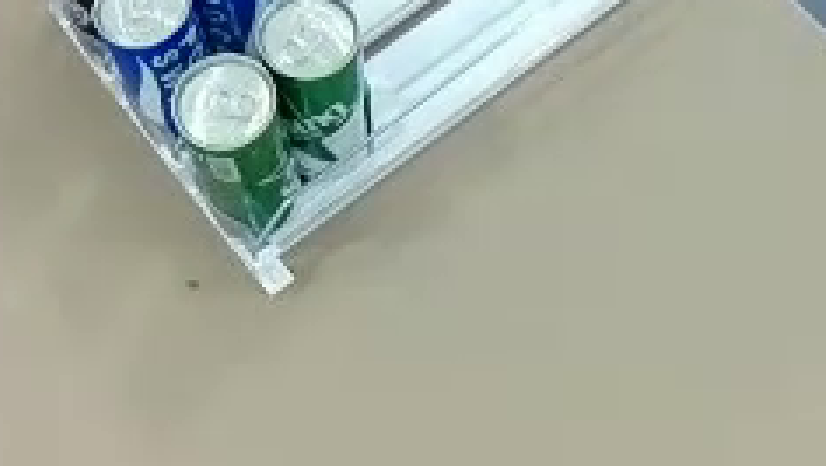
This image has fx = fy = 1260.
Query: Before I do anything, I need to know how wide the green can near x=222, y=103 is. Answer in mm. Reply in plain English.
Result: Roughly 46 millimeters.
